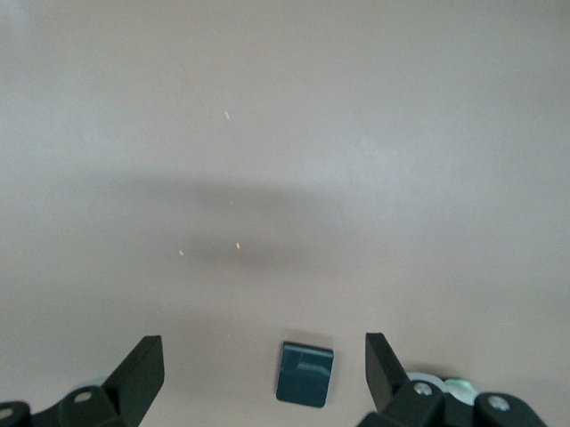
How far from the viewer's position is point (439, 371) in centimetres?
47.8

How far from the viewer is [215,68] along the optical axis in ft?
1.514

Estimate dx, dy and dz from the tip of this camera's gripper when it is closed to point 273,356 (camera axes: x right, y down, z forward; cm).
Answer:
(-0.9, 14.5, 33.3)

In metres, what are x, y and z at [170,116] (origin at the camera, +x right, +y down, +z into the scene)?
(-0.161, -0.136, 0.473)

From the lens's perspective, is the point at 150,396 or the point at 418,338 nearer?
the point at 150,396

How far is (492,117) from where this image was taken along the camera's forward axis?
439 millimetres

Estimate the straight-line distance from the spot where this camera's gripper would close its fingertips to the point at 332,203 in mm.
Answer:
321

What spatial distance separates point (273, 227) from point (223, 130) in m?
0.149

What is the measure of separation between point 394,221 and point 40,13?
22.21 inches

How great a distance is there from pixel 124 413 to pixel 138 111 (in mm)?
445

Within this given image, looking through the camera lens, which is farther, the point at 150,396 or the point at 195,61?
the point at 195,61

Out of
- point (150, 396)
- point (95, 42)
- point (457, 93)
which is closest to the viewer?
point (150, 396)

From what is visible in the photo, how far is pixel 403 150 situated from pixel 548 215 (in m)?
0.206

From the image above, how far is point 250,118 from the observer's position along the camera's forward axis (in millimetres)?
464

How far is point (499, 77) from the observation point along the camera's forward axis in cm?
43.3

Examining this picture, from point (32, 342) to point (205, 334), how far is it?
0.273m

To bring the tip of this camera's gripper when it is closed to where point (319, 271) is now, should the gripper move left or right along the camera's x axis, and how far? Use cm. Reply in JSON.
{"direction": "right", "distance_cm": 5.5}

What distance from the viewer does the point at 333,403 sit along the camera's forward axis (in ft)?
1.632

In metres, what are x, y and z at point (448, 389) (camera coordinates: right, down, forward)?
(0.210, 0.227, 0.444)

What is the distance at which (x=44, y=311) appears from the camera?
1.699ft

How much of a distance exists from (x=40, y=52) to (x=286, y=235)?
430 mm

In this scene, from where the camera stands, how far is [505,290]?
0.460 meters

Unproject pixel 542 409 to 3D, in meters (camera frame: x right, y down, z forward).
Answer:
(0.352, 0.269, 0.472)

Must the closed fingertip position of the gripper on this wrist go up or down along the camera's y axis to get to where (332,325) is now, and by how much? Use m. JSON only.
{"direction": "down", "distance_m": 0.096}

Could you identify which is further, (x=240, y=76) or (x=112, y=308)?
(x=112, y=308)

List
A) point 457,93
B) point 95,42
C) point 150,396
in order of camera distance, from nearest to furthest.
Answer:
point 150,396, point 457,93, point 95,42

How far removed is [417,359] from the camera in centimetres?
48.0
